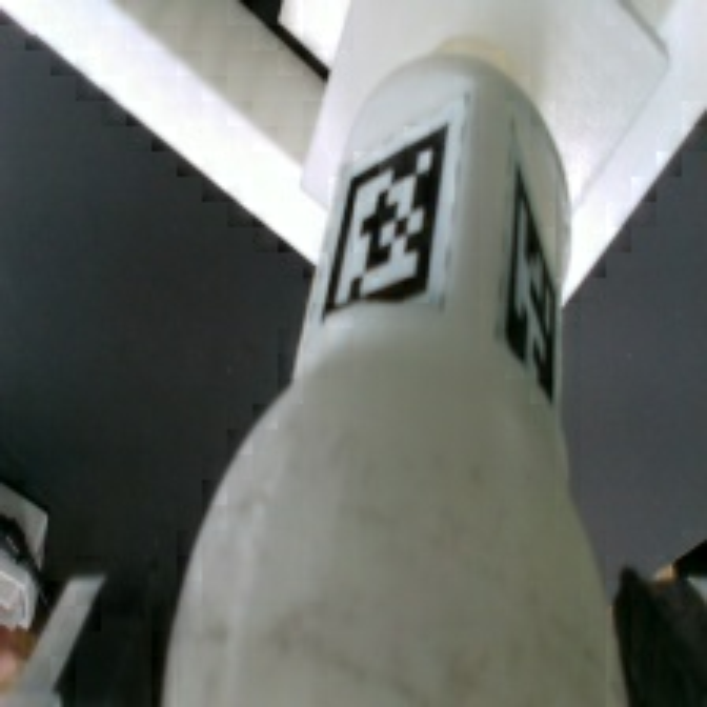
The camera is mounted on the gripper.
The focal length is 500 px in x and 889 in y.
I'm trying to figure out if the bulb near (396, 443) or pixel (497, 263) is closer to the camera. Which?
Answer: bulb near (396, 443)
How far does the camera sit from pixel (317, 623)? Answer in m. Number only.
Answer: 0.048
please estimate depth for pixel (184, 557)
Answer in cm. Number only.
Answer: 36.3
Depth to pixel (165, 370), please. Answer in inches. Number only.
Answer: 10.6
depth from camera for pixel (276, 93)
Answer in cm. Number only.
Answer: 15.8
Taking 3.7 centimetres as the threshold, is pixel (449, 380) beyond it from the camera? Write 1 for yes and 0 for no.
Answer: 1
